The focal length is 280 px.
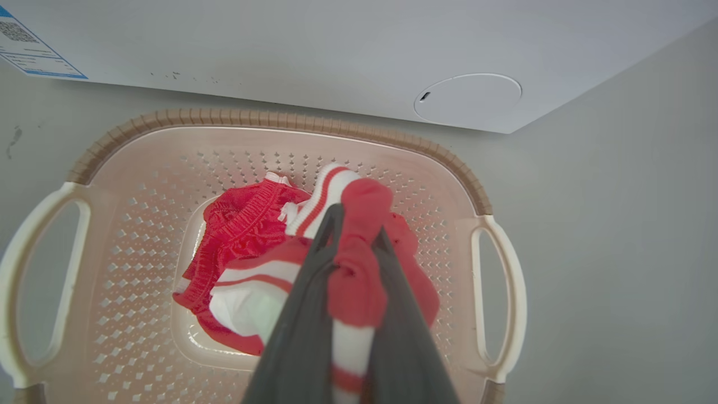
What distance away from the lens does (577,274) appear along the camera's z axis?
399 millimetres

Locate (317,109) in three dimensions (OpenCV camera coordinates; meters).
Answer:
(-0.051, -0.110, 0.354)

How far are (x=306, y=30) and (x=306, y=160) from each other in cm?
10.8

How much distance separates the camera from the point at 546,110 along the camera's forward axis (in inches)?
12.74

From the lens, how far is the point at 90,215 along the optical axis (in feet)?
0.576

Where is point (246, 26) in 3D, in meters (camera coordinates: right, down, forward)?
(-0.090, -0.138, 0.222)

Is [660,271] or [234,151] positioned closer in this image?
[234,151]

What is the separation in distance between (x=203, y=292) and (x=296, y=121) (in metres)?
0.167

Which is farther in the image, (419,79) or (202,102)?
(202,102)

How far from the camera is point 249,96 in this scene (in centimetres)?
32.8

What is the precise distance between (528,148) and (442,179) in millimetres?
278

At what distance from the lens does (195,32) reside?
230mm

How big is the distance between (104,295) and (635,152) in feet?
2.453

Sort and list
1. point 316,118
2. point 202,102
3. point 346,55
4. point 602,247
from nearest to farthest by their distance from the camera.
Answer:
point 316,118, point 346,55, point 202,102, point 602,247

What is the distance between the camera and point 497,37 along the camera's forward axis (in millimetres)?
219

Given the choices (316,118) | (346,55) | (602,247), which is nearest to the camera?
(316,118)

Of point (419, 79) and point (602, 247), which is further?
point (602, 247)

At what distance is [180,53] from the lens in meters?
0.256

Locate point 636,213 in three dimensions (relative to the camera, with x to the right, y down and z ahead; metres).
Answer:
(0.471, 0.030, 0.444)

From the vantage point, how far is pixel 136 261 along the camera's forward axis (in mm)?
219

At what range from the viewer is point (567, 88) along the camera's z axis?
11.02 inches

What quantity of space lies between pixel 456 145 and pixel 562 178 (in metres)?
0.190

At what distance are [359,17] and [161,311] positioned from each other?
0.995ft
